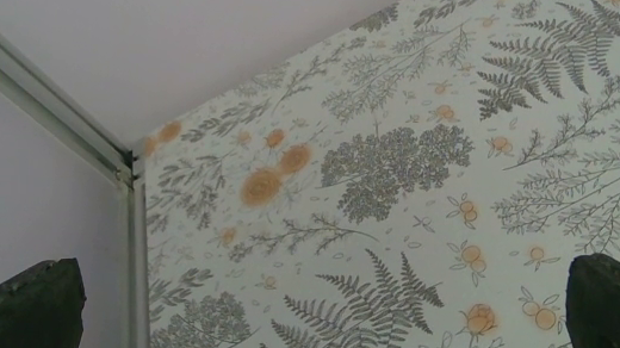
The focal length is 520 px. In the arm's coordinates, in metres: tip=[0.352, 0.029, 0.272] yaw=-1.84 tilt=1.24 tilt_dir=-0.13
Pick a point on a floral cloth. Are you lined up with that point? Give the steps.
Floral cloth: pixel (472, 173)
Where the gripper would land, going straight down: below the image
Offset right in the image ≈ 0.020 m
Offset up in the image ≈ 0.197 m
Image right, in the arm's axes = (cos(yaw), sin(yaw)) = (cos(-1.84), sin(-1.84)) = (-0.266, -0.964)
Image up, in the arm's axes = (-sin(yaw), cos(yaw)) = (0.964, -0.266)
Move = offset right * image right + offset up * image up = 0.020 * (-0.266, -0.964) + 0.197 * (0.964, -0.266) = (0.185, -0.072) m
Goal = tip + move = (0.352, 0.029) + (0.185, -0.072) = (0.537, -0.043) m
Distance to move = sqrt(0.185^2 + (-0.072)^2) = 0.199 m
Lined up (within 0.02 m)? 0.199 >= 0.02, so no
